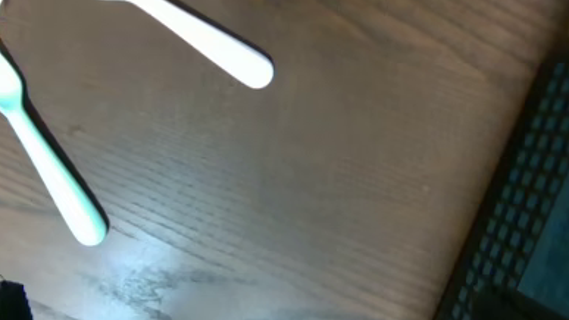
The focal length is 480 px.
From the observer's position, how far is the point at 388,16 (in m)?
0.323

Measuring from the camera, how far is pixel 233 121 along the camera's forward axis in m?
0.321

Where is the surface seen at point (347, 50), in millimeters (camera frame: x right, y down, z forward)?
(42, -74, 323)

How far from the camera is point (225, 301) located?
13.27 inches

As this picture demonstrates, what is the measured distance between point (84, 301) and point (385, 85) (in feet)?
0.841

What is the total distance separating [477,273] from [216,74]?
214mm

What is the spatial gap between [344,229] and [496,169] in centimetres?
11.3

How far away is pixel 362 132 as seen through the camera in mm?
331

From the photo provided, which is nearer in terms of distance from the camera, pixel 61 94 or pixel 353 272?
pixel 61 94

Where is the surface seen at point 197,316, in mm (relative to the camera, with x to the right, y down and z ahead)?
(-62, 110, 336)

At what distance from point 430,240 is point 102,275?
23.0 cm

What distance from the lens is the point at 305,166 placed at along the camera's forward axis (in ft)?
1.083

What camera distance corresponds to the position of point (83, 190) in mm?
315

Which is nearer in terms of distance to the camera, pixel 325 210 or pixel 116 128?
pixel 116 128

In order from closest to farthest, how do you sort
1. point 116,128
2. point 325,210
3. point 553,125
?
point 553,125 < point 116,128 < point 325,210

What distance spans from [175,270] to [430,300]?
0.595 feet

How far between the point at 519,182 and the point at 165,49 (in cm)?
24.2

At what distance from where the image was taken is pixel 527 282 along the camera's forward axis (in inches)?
10.65

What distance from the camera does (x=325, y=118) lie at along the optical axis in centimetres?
32.7

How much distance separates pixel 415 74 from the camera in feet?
1.082

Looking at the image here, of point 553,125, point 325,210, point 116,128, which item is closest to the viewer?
point 553,125

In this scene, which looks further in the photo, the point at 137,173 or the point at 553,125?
the point at 137,173

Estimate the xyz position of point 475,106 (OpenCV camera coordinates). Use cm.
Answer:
(13.0, -3.7, 33.7)
